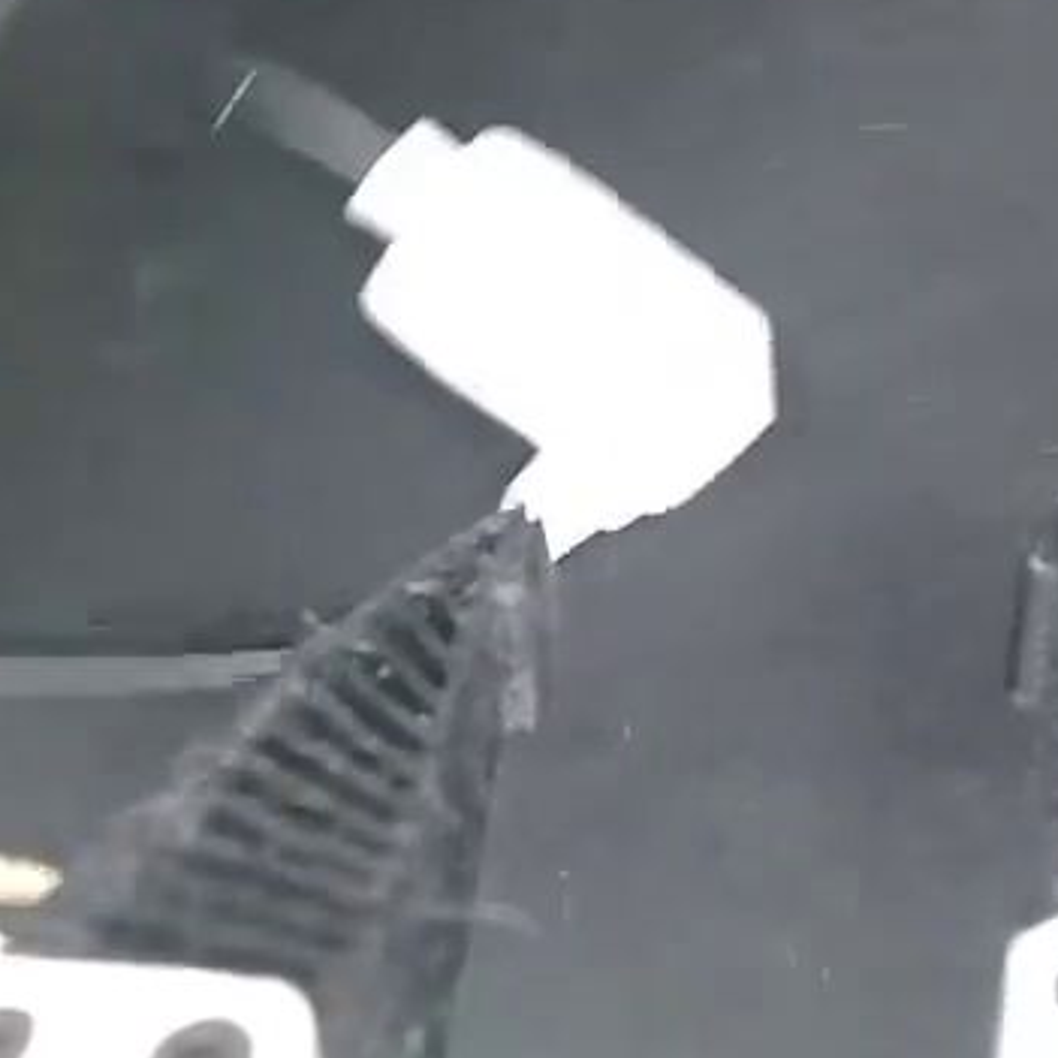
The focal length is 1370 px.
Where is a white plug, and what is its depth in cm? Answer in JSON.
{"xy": [580, 333], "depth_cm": 19.0}
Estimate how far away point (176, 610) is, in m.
0.206
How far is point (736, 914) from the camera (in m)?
0.234
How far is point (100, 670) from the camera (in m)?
0.209
